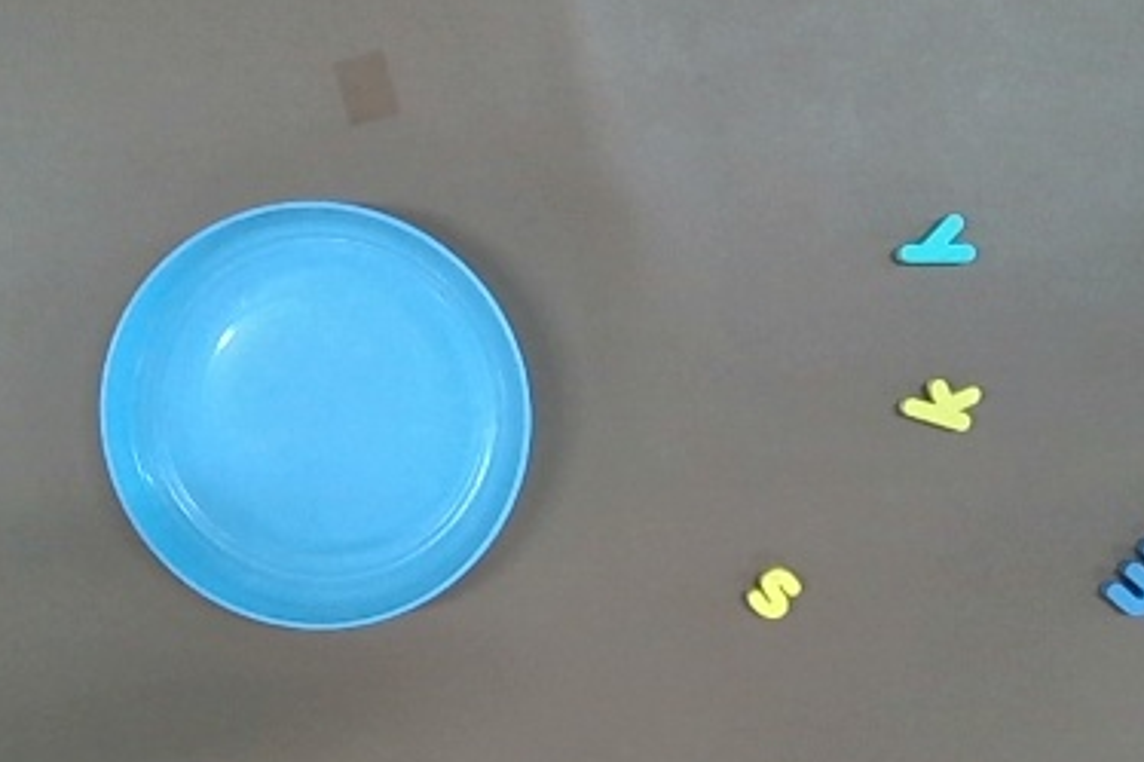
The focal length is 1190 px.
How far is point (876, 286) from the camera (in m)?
0.557
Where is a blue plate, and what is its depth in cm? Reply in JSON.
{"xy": [313, 396], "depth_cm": 56.0}
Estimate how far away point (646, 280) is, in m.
0.557
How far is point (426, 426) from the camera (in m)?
0.561
